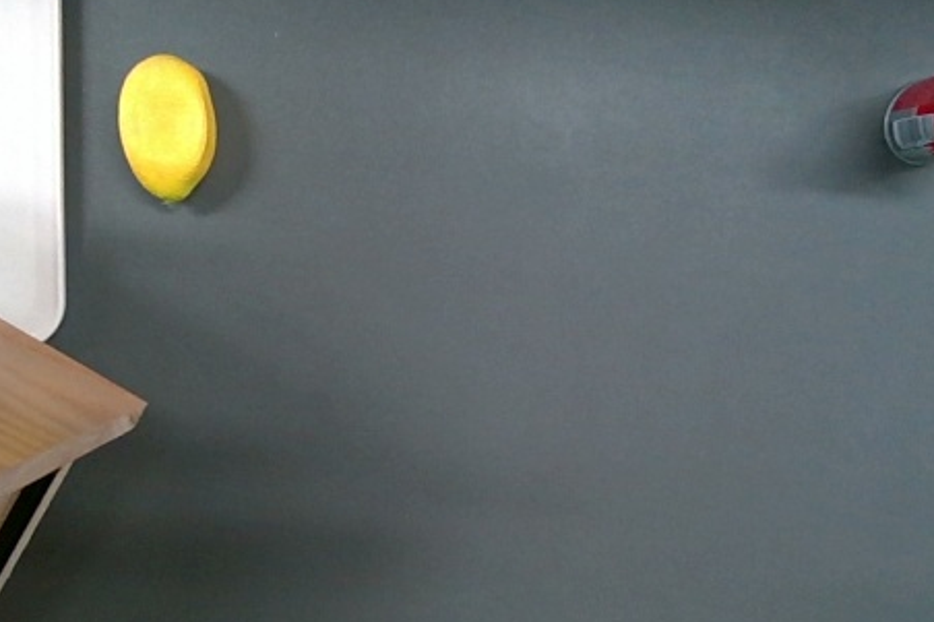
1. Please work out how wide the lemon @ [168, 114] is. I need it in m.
0.057
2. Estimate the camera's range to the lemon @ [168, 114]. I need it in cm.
47.3
